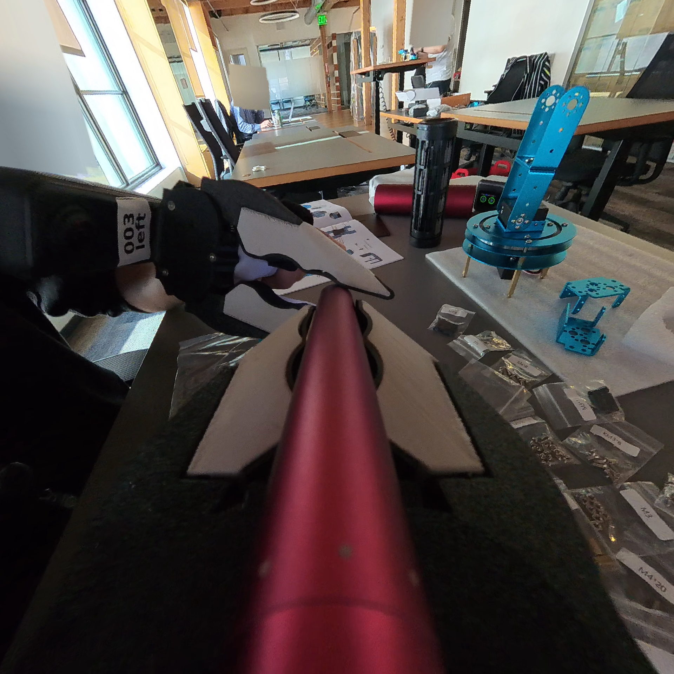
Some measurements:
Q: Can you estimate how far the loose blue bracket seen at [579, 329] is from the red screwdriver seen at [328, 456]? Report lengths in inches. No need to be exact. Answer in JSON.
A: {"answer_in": 15}
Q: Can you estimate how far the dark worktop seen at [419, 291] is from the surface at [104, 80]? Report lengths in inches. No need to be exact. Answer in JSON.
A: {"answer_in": 194}
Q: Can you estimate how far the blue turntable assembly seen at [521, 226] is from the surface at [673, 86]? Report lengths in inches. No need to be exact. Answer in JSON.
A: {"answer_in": 94}
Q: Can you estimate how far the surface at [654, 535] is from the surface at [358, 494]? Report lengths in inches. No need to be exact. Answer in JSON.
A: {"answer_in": 10}
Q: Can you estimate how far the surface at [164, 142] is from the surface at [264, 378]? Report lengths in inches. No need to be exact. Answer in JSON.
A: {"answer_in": 211}
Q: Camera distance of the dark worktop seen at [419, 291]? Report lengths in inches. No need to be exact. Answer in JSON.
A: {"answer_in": 16}
